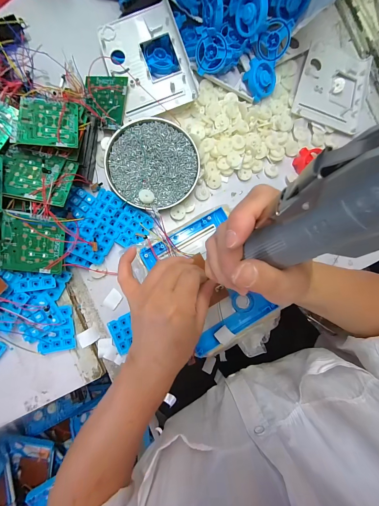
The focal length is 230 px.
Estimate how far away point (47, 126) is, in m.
0.293
